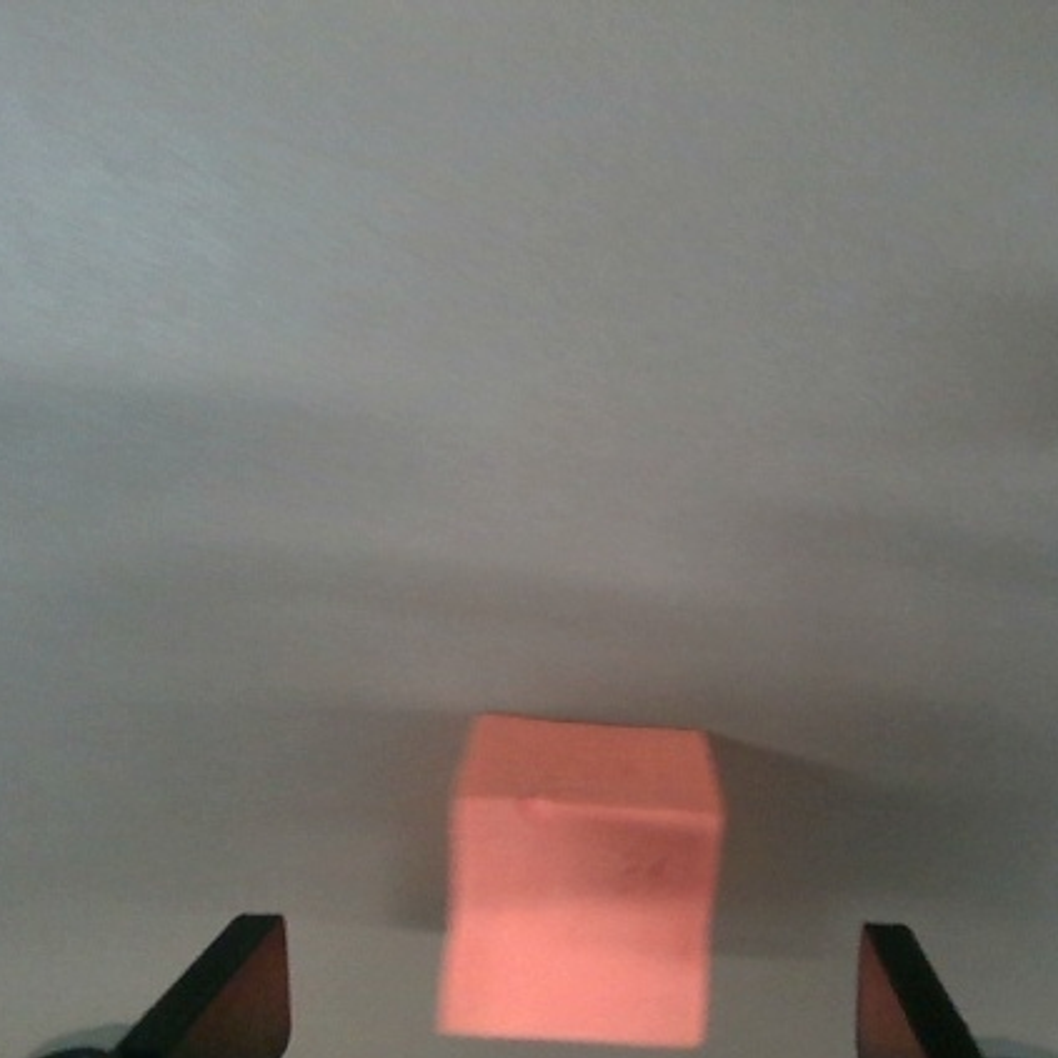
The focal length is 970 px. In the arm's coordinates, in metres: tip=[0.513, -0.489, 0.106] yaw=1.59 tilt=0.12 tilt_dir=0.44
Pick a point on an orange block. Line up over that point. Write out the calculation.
Orange block: at (581, 881)
Spot straight below the gripper: (578, 837)
Gap right in the image ≈ 0.000 m
Gap up in the image ≈ -0.011 m
Image right, in the arm's axes = (cos(yaw), sin(yaw)) = (cos(1.59), sin(1.59)) = (-0.019, 1.000)
Image up, in the arm's axes = (-sin(yaw), cos(yaw)) = (-1.000, -0.019)
Move = gap right * image right + gap up * image up = 0.000 * (-0.019, 1.000) + (-0.011) * (-1.000, -0.019) = (0.011, 0.000) m
Goal = tip + move = (0.513, -0.489) + (0.011, 0.000) = (0.524, -0.489) m
Distance to move = sqrt(0.011^2 + 0.000^2) = 0.011 m
Lined up before the move (within 0.02 m)? 0.011 < 0.02, so yes
